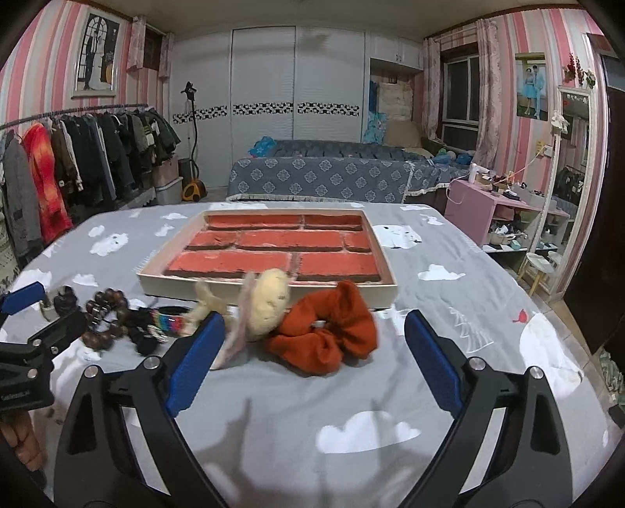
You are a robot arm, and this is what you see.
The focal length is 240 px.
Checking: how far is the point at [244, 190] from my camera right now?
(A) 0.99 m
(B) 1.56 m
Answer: B
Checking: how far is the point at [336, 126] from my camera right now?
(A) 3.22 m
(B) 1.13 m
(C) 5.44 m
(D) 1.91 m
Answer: A
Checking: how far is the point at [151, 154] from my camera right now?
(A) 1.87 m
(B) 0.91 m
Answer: A
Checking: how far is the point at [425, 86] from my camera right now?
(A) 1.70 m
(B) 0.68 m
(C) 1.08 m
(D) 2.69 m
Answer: D
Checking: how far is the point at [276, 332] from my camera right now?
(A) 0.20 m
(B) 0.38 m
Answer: A
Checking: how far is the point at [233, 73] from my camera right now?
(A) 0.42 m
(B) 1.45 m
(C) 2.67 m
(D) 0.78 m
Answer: C
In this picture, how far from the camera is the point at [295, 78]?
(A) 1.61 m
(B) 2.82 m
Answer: B
